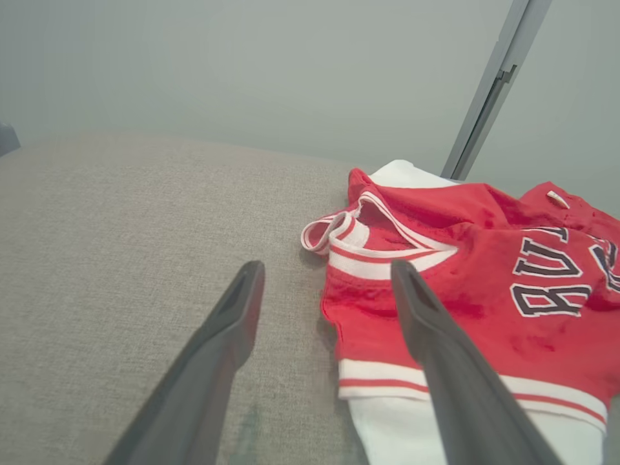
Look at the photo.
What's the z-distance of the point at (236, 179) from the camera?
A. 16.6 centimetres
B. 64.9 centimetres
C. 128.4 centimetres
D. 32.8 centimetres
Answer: D. 32.8 centimetres
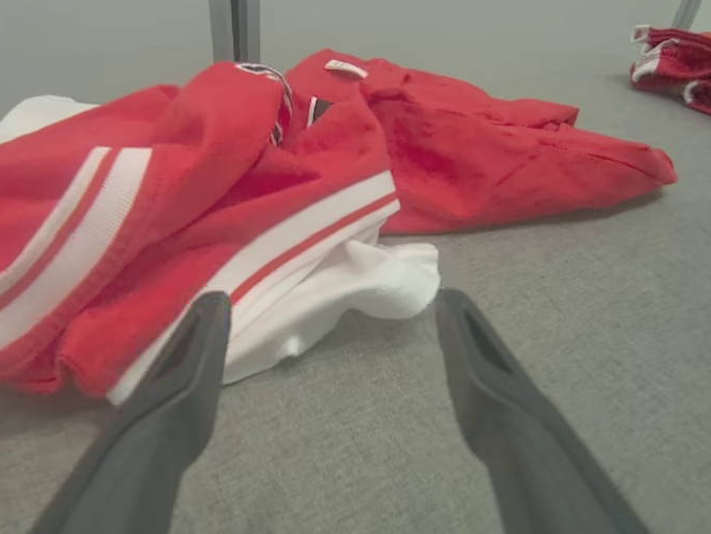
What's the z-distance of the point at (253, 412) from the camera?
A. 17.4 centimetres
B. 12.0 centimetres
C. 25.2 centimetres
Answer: A. 17.4 centimetres
